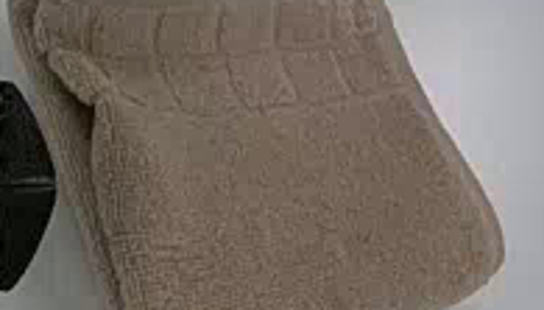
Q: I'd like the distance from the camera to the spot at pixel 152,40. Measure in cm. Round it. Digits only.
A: 25
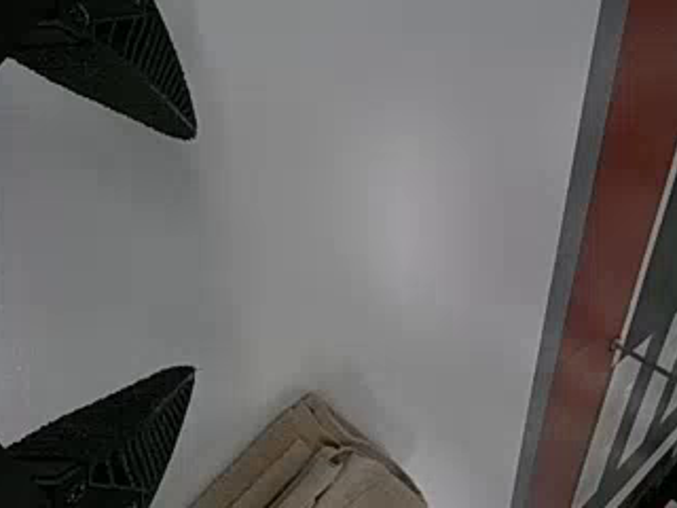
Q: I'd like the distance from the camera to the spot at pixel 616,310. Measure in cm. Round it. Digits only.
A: 287
